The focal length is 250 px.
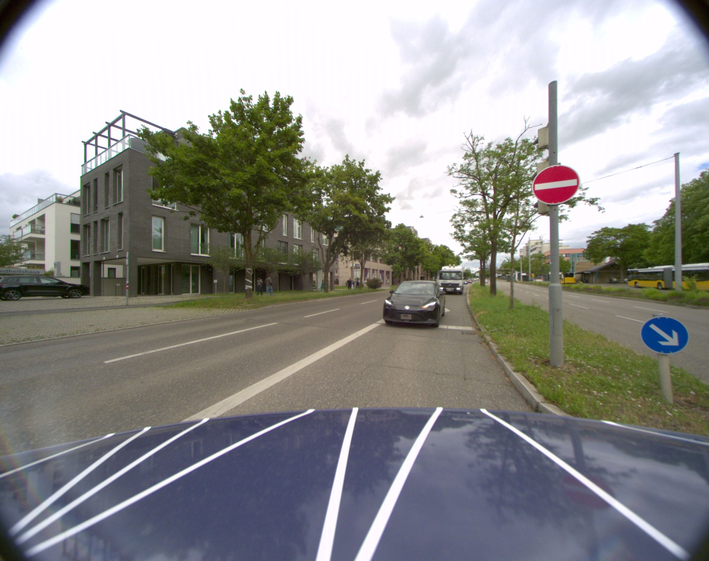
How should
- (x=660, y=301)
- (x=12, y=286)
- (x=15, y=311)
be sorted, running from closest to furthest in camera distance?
1. (x=15, y=311)
2. (x=12, y=286)
3. (x=660, y=301)

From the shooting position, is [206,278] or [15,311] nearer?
[15,311]

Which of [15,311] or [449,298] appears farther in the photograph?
[449,298]

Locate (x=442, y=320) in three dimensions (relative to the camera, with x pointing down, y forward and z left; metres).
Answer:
(1.59, 10.58, -3.69)

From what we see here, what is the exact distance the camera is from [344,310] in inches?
507

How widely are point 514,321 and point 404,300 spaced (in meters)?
3.79

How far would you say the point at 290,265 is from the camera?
90.5 ft

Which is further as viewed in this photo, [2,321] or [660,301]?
[660,301]

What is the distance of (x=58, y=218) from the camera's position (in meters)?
25.6

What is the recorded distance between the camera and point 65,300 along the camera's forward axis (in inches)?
666

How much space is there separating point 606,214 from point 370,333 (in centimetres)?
922

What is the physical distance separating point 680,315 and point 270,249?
31008mm

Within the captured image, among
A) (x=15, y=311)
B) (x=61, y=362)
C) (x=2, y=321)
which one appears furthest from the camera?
(x=15, y=311)

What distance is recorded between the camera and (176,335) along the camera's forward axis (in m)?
7.04

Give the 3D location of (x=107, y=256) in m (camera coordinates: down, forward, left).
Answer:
(-2.03, 19.06, 19.02)

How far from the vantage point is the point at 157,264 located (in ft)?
73.9

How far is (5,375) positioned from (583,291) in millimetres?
44160

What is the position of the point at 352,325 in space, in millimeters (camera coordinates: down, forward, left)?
(1505, 8821, 137)

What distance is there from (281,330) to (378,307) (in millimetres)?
8397

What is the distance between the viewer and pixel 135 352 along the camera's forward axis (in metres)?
5.51

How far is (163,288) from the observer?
27.0 meters

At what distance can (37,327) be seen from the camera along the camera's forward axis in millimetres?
7982

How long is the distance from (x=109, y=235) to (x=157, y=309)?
40.5ft
